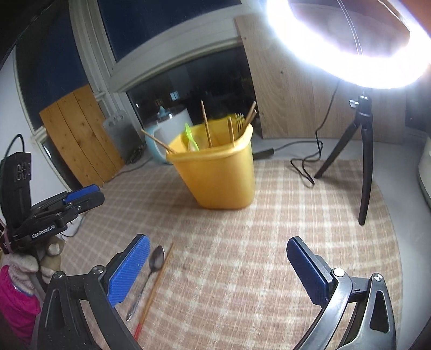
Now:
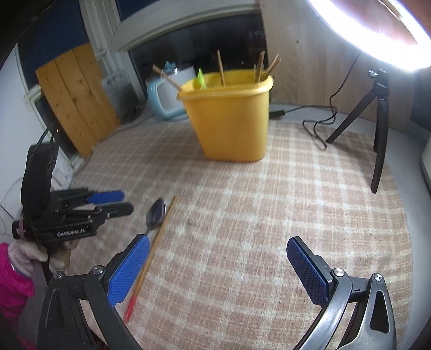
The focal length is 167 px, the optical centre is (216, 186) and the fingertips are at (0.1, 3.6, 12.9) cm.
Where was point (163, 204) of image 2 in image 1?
[163, 250]
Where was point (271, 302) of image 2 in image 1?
[251, 333]
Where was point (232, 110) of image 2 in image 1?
[215, 169]
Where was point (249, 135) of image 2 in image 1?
[234, 188]
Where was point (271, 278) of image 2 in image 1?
[252, 314]
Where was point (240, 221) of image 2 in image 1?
[226, 266]
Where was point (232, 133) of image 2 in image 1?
[219, 187]
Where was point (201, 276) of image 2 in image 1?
[193, 311]
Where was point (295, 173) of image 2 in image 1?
[280, 217]
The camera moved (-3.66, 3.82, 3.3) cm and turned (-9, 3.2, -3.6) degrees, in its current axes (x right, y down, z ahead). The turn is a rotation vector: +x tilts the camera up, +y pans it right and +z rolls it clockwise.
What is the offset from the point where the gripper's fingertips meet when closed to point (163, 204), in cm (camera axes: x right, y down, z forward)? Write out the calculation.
Same point in image 1: (163, 250)
Lens distortion: too large to triangulate
Estimated depth ≈ 24.8 cm
Right of the camera ≈ -8.2 cm
Down from the camera ≈ 2.8 cm
Offset = (right, down, depth) - fingertips = (-8.2, 2.8, 24.8) - (0.1, 3.6, 12.9) = (-8.3, -0.8, 11.9) cm
Between the fingers? no
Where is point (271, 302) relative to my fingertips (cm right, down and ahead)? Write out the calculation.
Same point in image 1: (251, 333)
Lens distortion: too large to triangulate
Estimated depth ≈ 14.5 cm
Right of the camera ≈ 6.2 cm
Down from the camera ≈ 12.9 cm
Offset = (right, down, depth) - fingertips = (6.2, 12.9, 14.5) - (0.1, 3.6, 12.9) = (6.1, 9.3, 1.6) cm
Between the fingers? no
